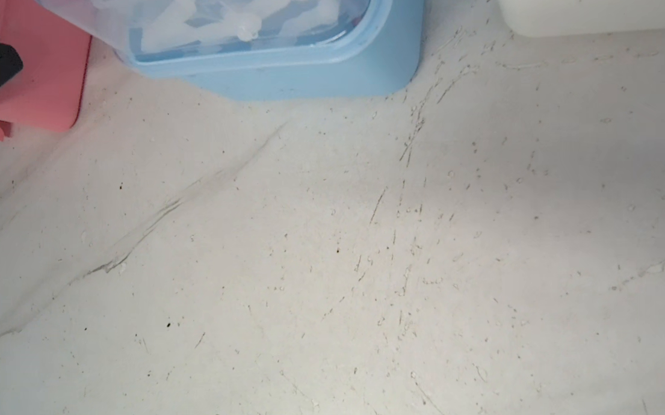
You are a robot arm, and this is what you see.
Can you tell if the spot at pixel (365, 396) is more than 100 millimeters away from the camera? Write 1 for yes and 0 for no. 1
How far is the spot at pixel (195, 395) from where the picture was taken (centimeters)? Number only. 28.6
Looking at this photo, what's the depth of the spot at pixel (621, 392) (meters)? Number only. 0.170
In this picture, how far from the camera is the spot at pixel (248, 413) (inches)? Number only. 10.4
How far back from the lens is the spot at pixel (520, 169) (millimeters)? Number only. 200
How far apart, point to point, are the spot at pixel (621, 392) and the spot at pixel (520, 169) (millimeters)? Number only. 106
